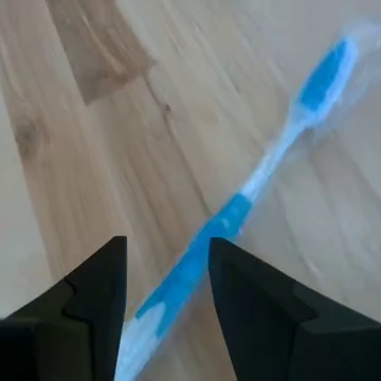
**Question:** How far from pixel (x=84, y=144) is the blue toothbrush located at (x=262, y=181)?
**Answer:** 8.3cm

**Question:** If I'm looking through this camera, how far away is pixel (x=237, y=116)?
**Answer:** 14.6cm

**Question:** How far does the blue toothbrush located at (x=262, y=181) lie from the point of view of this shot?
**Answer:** 13.8cm

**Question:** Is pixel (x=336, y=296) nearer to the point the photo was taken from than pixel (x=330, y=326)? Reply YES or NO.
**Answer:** NO

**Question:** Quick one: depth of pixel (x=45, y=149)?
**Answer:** 16.5cm

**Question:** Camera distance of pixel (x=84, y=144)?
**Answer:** 16.0cm

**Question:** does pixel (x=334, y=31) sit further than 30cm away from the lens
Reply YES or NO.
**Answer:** NO

